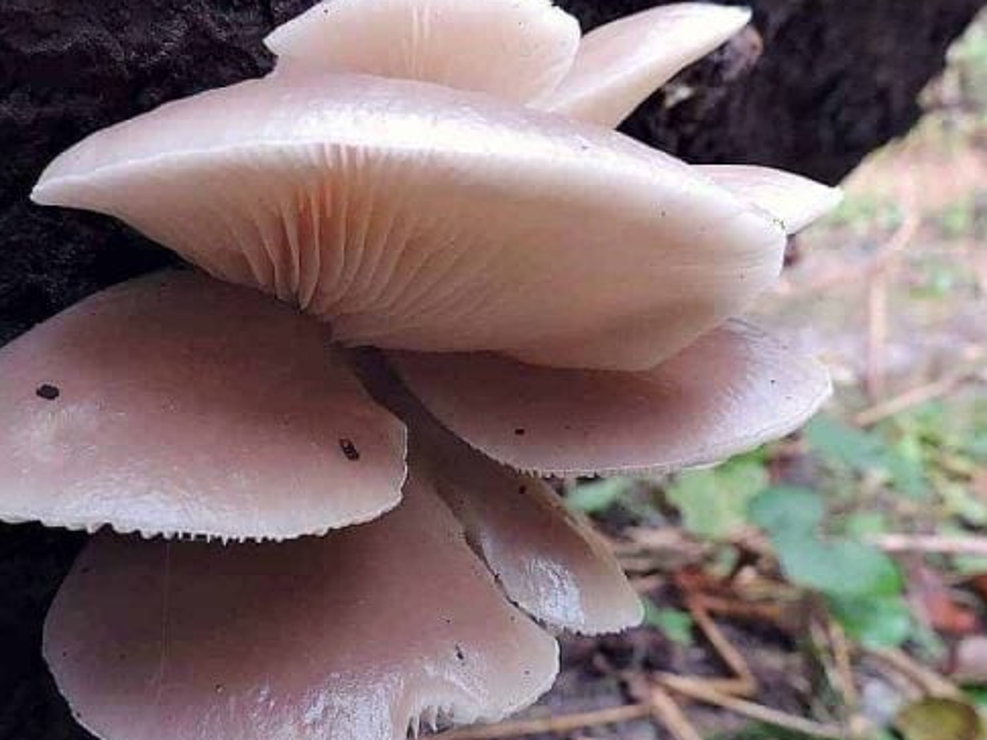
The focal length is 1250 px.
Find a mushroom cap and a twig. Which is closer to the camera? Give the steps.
Mushroom cap: pixel (432, 220), depth: about 19.5 cm
Twig: pixel (465, 738), depth: about 37.3 cm
Depths: 19.5 < 37.3
Closer to the camera: mushroom cap
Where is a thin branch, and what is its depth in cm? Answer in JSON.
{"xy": [749, 708], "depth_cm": 41.9}
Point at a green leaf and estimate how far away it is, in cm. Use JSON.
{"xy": [837, 566], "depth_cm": 40.3}
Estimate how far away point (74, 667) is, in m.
0.218
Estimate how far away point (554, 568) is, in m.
0.243
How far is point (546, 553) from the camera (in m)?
0.244
